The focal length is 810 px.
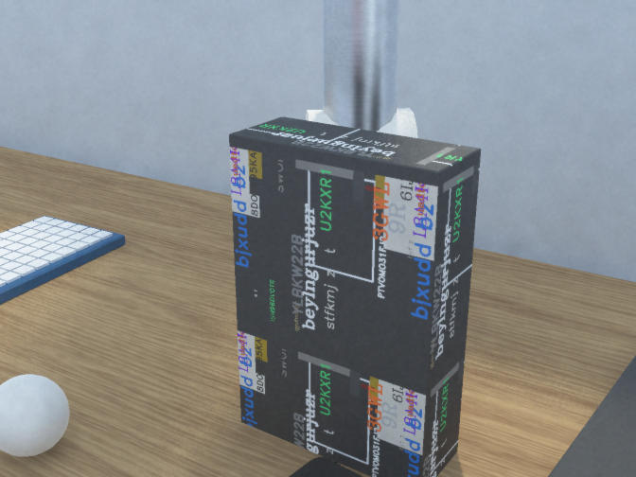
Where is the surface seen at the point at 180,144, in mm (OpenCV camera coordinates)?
(-195, -133, 1139)

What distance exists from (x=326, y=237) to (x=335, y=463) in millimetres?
161

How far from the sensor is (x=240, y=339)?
579 millimetres

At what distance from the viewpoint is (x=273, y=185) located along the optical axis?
1.693 ft

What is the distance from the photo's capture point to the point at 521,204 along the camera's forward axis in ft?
2.942

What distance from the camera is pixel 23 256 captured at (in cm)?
86.3

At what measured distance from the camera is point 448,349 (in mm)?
516

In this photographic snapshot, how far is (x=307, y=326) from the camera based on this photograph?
538 mm

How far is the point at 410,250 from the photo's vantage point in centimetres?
47.3

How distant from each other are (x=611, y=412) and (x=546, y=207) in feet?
1.072

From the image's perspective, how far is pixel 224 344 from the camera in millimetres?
719

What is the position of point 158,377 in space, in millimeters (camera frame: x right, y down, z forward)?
(-132, 115, 667)

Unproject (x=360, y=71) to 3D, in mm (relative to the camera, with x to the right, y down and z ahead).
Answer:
(37, -149, 717)

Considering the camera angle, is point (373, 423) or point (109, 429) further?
point (109, 429)

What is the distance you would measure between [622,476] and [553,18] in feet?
1.554

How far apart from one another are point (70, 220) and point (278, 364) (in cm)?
53.5

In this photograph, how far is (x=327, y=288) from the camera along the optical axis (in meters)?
0.517

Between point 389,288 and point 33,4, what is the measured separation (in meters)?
0.937

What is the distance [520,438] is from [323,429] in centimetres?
14.8
